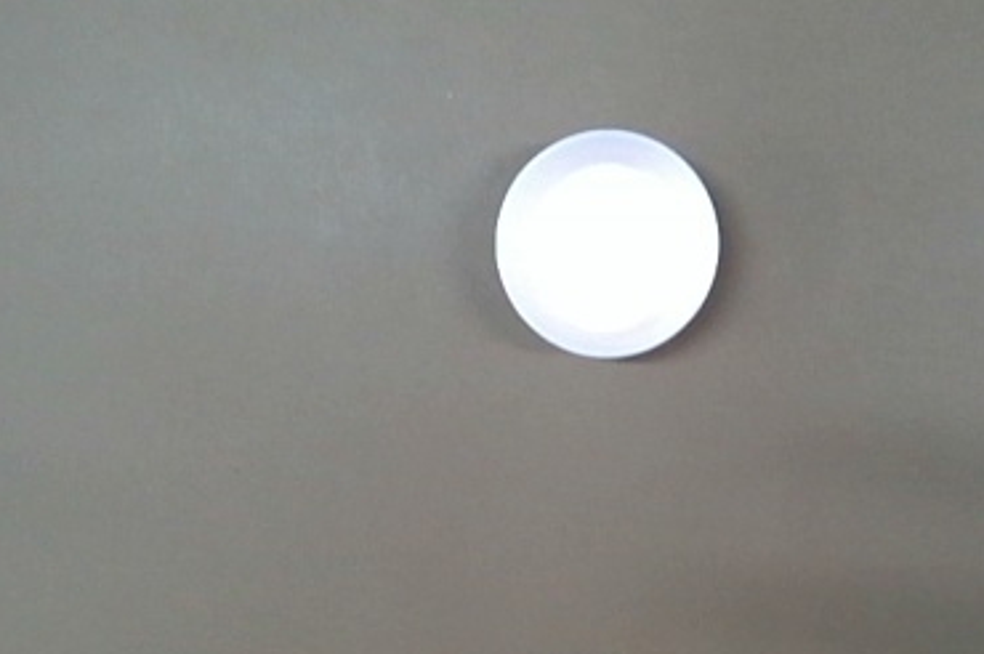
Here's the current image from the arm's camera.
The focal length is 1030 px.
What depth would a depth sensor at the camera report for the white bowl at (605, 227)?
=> 59.1 cm.
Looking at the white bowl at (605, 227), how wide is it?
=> 12.3 cm.
